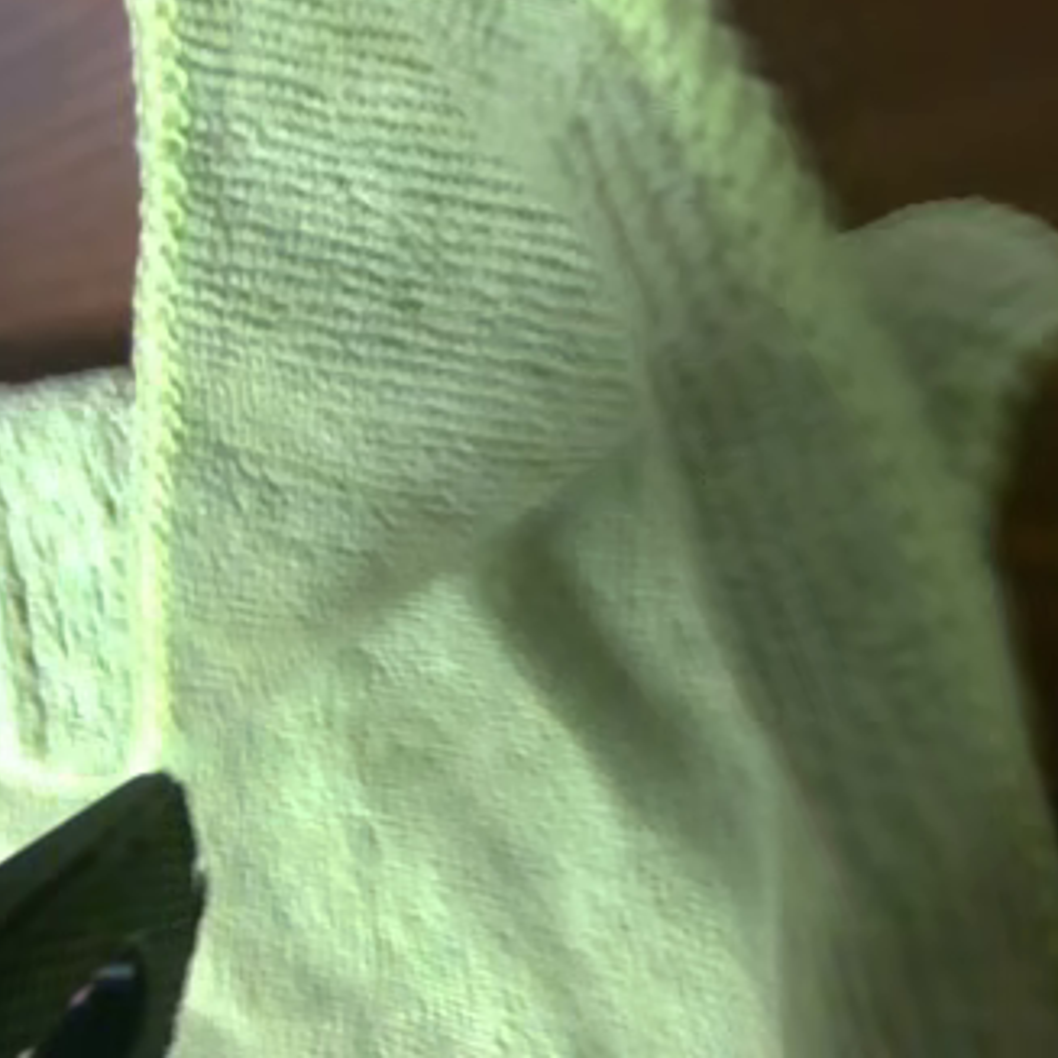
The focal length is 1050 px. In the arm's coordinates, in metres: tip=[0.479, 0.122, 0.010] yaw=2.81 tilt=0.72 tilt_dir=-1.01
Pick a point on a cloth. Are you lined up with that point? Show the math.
Cloth: at (493, 567)
Where the gripper would land if lowered straight down: (641, 814)
Offset right in the picture ≈ -0.019 m
Offset up in the picture ≈ 0.023 m
Picture right, in the arm's axes = (cos(yaw), sin(yaw)) = (cos(2.81), sin(2.81)) = (-0.946, 0.326)
Picture up, in the arm's axes = (-sin(yaw), cos(yaw)) = (-0.326, -0.946)
Move = offset right × picture right + offset up × picture up = -0.019 × (-0.946, 0.326) + 0.023 × (-0.326, -0.946) = (0.010, -0.028) m
New position = tip + move = (0.479, 0.122) + (0.010, -0.028) = (0.489, 0.094) m
Length of the move = √(0.010² + (-0.028)²) = 0.030 m
Lined up (within 0.02 m)? 0.030 ≥ 0.02, so no
